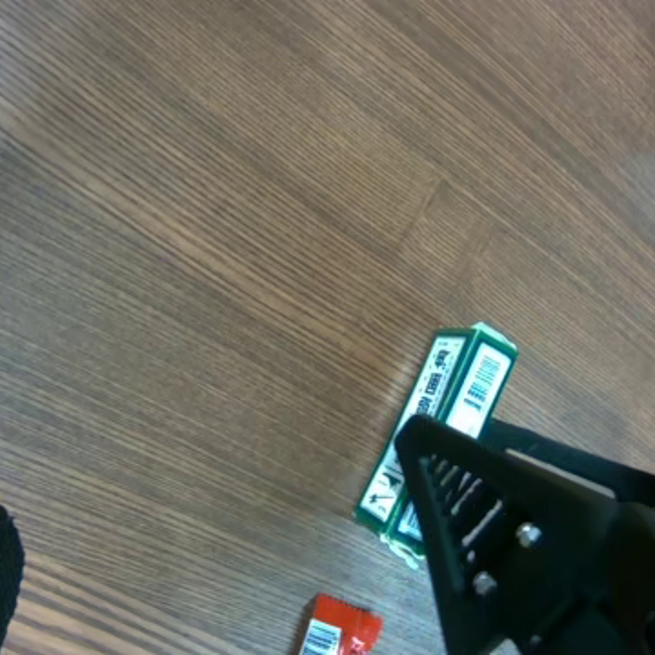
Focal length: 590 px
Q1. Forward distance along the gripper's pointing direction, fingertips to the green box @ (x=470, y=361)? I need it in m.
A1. 0.143

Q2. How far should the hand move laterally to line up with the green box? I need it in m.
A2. right by 0.064

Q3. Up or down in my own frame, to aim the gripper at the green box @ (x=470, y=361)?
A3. down

